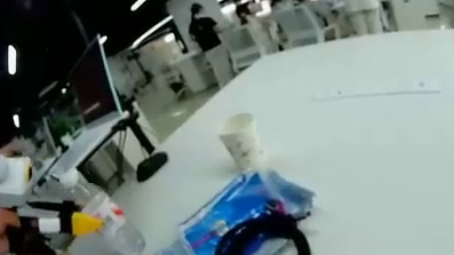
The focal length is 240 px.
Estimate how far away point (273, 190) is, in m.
0.304
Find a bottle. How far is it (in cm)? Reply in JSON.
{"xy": [100, 254], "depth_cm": 39.1}
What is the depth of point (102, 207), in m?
0.302
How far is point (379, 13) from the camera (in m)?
2.034
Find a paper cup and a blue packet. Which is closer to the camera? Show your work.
Paper cup: pixel (239, 135), depth: about 37.4 cm
Blue packet: pixel (252, 194), depth: about 31.1 cm
Compare the depths: 31.1 < 37.4
Closer to the camera: blue packet
